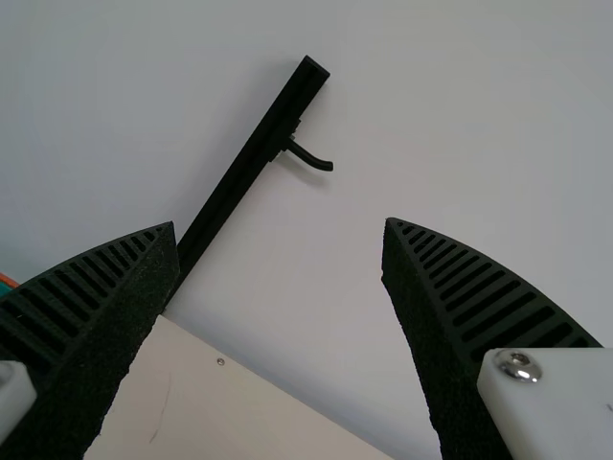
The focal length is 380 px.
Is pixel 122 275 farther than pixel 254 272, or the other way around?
pixel 254 272

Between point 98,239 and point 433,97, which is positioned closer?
point 433,97

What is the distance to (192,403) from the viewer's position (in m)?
0.521

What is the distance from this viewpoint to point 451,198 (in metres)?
0.570

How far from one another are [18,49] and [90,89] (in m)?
0.109

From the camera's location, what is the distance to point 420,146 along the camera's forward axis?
54.7 centimetres

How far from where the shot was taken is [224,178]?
0.533 meters

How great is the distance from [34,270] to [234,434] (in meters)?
0.455

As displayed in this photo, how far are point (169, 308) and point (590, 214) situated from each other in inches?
27.76

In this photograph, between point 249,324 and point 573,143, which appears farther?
point 249,324

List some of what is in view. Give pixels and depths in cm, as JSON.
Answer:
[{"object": "black post", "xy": [240, 176], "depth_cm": 53.4}]

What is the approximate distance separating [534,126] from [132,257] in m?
0.579

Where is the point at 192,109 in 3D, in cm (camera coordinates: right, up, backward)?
(-16.9, 16.9, -55.1)

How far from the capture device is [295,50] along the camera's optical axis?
0.516 metres

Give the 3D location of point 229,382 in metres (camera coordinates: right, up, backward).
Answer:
(-0.122, -0.252, -0.590)

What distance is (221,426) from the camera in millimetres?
523

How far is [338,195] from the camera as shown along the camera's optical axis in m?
0.581

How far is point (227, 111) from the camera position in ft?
1.801
